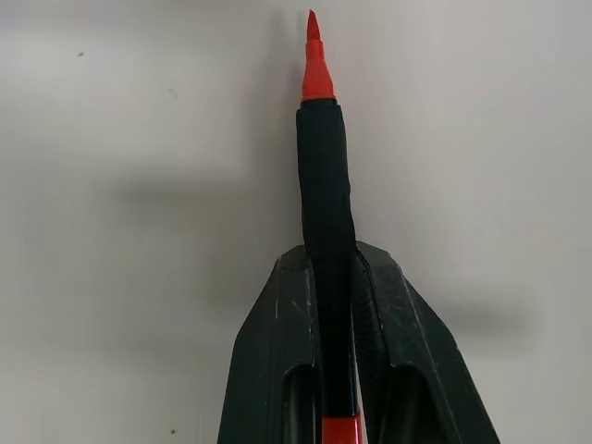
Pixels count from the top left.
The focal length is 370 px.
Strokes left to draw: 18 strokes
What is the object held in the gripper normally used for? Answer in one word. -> Drawing
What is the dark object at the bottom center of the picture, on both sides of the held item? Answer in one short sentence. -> It is a pair of black gripper fingers.
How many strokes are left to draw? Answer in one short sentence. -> There are 18 strokes left to draw.
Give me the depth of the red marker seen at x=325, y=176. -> ~90 millimetres
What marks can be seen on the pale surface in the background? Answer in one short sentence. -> It has a few small dark specks on it.
